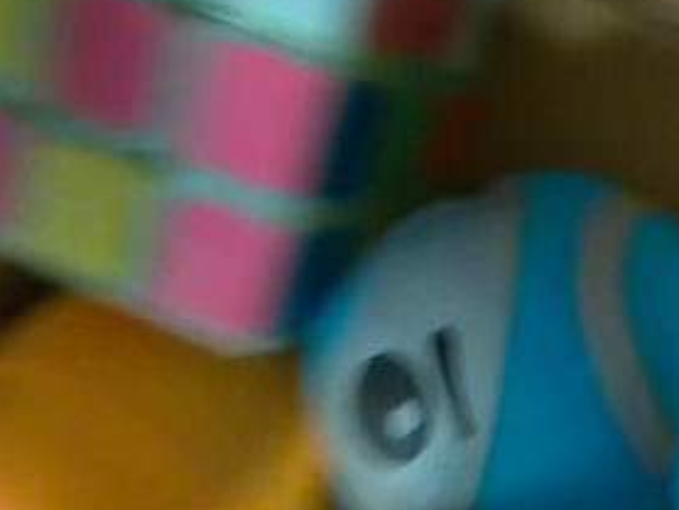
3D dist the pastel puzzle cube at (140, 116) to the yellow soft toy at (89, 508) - 0.05 metres
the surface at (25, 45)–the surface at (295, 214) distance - 0.04 metres
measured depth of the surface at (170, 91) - 0.10 metres
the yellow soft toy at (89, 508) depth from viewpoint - 0.11 metres
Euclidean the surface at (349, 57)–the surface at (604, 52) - 0.06 metres
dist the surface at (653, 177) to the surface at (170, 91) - 0.08 metres
